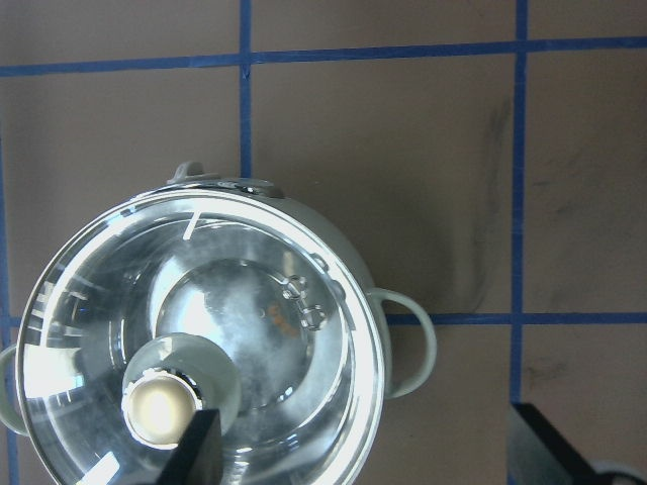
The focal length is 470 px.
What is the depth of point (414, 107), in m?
0.41
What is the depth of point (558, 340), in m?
0.41
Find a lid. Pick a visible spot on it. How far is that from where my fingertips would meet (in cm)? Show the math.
Where the fingertips would meet: at (361, 415), depth ~ 16.0 cm
Lid: at (214, 265), depth ~ 34.0 cm
Ahead = object depth - fingertip depth = 34.0 - 16.0 = 18.0 cm
Right of the fingertips ~ -9.4 cm
Down from the fingertips ~ -4.1 cm
Straight-line distance = sqrt(ahead**2 + right**2 + down**2) = sqrt(18.0**2 + (-9.4)**2 + (-4.1)**2) = 20.7 cm
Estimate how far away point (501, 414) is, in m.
0.42
